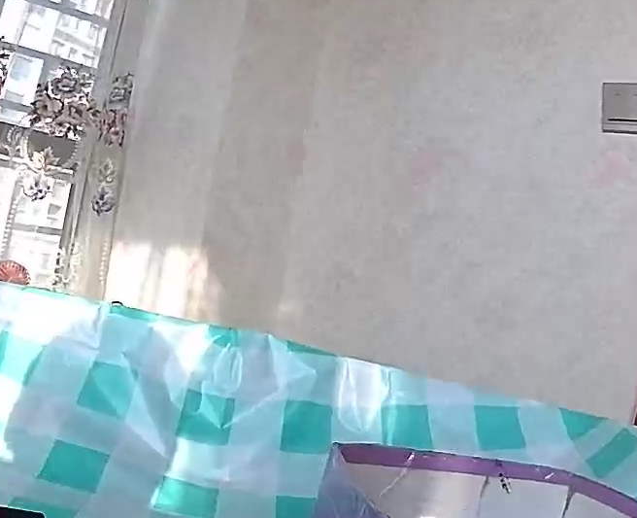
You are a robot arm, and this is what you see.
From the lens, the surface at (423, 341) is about 104.1 cm away.
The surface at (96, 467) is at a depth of 51.2 cm.
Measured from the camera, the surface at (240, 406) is 61.8 cm away.
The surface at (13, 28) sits 122.2 cm from the camera.
